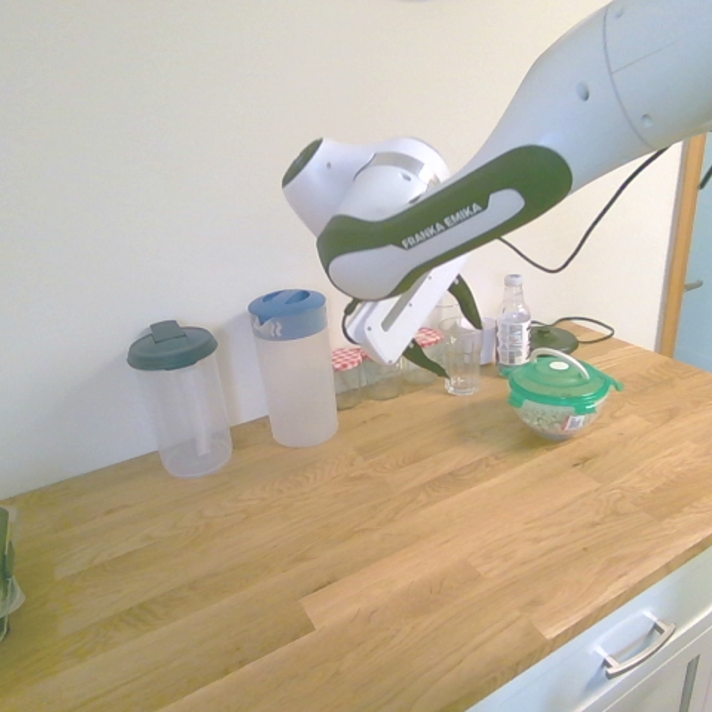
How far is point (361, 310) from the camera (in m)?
0.722
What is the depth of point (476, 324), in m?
0.832
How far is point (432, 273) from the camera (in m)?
0.756
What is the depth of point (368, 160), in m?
0.594
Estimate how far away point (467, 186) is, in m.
0.456
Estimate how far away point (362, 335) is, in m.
0.717
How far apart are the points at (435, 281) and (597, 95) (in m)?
0.375
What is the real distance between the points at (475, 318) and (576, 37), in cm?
44.6
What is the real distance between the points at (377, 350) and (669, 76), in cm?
44.1
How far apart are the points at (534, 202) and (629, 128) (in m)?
0.080
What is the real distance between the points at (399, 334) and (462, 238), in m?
0.267
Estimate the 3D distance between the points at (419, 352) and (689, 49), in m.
0.479
